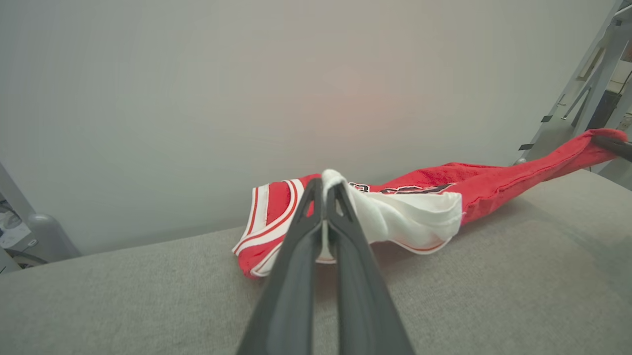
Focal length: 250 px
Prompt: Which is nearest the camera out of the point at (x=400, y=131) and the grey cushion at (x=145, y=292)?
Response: grey cushion at (x=145, y=292)

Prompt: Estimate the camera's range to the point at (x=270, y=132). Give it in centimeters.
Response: 42.2

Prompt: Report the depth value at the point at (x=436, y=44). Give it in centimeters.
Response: 41.1

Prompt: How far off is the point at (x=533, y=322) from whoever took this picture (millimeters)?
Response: 204

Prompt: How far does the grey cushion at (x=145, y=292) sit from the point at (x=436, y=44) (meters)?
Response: 0.527

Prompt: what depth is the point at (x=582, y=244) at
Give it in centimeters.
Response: 29.1

